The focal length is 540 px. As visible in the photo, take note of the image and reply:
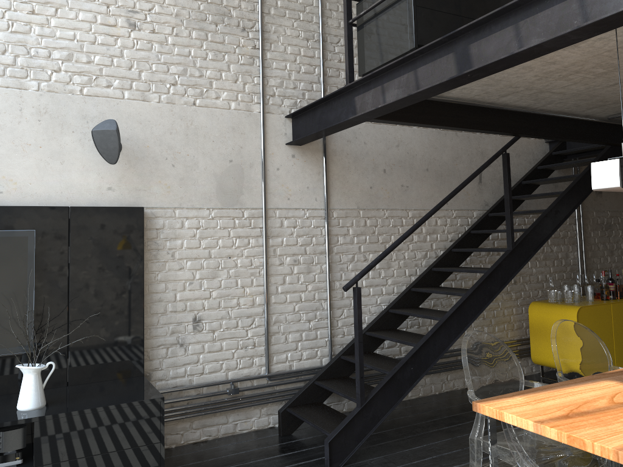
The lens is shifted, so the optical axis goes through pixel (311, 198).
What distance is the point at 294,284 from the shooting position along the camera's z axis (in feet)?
14.5

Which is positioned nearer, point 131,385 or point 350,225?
point 131,385

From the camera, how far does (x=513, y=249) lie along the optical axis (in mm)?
4356

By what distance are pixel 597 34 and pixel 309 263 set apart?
2862 millimetres

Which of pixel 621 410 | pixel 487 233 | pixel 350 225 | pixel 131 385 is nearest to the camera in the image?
pixel 621 410

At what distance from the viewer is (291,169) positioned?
449cm

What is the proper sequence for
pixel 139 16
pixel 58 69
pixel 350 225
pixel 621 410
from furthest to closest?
pixel 350 225
pixel 139 16
pixel 58 69
pixel 621 410

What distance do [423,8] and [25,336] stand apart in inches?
124

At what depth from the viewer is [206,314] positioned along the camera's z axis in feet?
13.3

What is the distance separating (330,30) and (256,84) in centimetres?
92

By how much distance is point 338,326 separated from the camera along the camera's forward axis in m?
4.59

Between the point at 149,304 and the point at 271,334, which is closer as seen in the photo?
the point at 149,304

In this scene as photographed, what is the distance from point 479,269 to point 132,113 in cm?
296

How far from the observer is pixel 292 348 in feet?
14.3

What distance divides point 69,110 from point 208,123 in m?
0.99

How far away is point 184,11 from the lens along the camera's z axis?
417 centimetres

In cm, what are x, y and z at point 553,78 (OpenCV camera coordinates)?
(159, -79, 354)

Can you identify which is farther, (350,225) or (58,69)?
(350,225)

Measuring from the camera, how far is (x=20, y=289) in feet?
11.0

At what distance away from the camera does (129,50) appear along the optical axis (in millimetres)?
3947

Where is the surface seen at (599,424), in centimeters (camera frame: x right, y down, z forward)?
(108, 85, 202)

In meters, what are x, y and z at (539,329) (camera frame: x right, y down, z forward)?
(2.28, 1.31, 5.39)

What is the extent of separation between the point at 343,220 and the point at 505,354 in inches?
81.6
